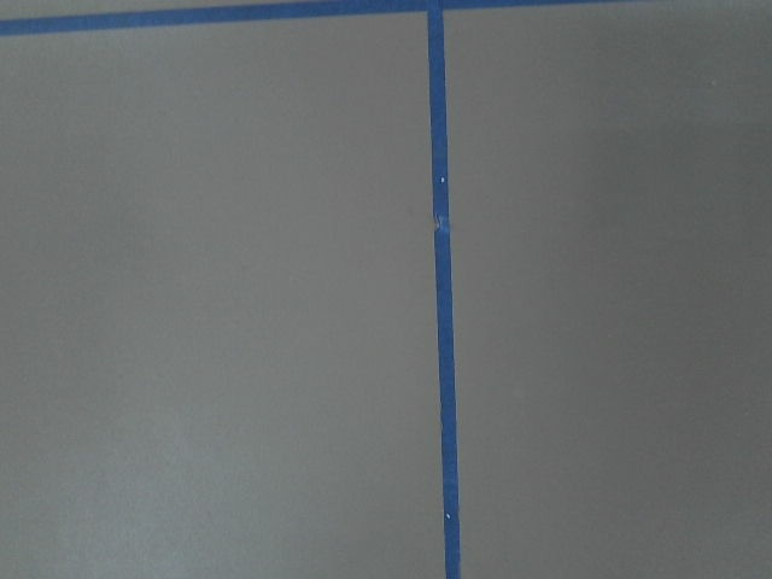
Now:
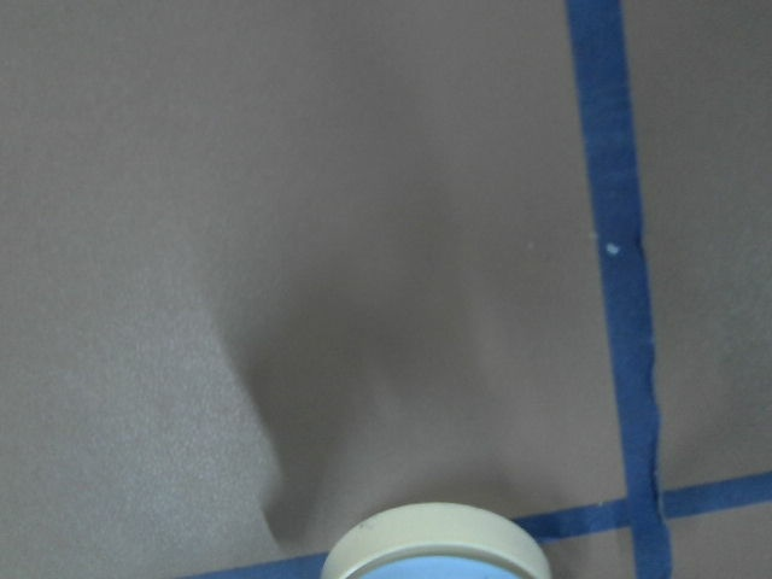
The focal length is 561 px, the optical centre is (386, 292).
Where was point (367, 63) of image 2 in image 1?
[382, 437]
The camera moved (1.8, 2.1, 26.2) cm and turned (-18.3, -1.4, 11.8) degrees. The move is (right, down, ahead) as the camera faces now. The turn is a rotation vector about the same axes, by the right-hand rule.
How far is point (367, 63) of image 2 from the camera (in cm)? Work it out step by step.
Same point in image 1: (382, 437)
Lens distortion: small
Corrected for the turn = (382, 437) rotated by (18.3, 1.4, -11.8) degrees = (406, 252)
Shift in y = 252 - 63 = 189 px
Pixels from centre = 252 - 292 = -40 px
Depth = (focal length * move down - pixels from centre * move ahead) / shift = (561 * 2.1 - (-40) * 26.2) / 189 = (1178.1 - (-1048)) / 189 = 2226.1 / 189 = 11.8 cm
